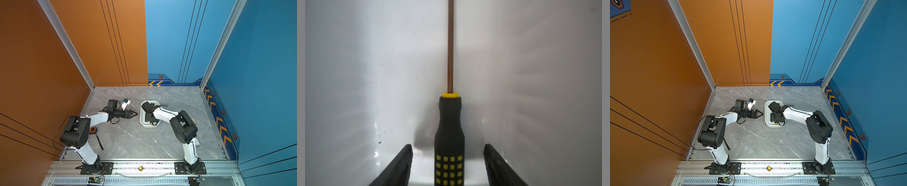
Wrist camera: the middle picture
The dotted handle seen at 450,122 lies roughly 28 millimeters from the fingertips.
